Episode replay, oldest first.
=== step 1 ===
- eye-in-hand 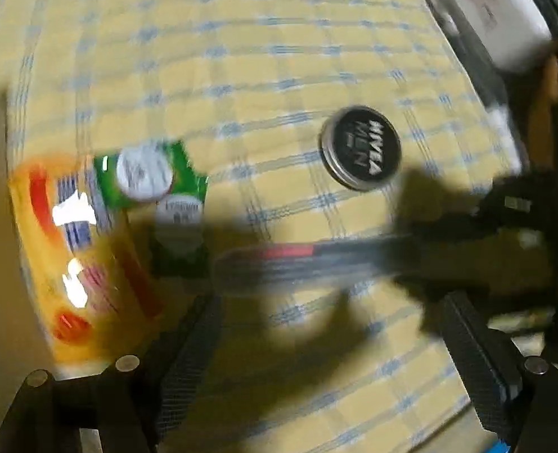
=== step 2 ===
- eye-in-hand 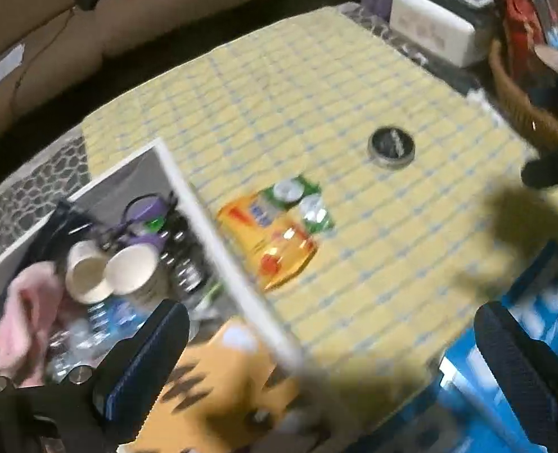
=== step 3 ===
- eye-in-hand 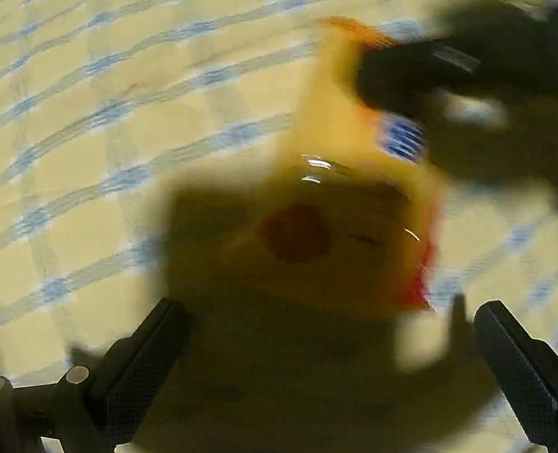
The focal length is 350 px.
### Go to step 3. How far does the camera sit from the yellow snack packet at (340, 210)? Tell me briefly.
0.106 metres from the camera.

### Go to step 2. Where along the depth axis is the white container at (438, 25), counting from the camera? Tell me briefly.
It's roughly 0.422 metres from the lens.

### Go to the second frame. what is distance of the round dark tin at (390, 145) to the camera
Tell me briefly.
Its depth is about 0.390 metres.

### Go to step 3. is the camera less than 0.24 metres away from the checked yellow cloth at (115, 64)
Yes

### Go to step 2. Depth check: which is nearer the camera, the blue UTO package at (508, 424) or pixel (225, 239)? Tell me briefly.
Looks like the blue UTO package at (508, 424).

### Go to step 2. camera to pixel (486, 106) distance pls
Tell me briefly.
0.407 metres from the camera.

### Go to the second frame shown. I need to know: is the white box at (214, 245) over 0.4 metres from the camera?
No

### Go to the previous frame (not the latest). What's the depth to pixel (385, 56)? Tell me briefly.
The camera is 0.499 metres from pixel (385, 56).

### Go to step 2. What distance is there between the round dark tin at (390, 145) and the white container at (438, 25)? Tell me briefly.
I'd say 0.237 metres.

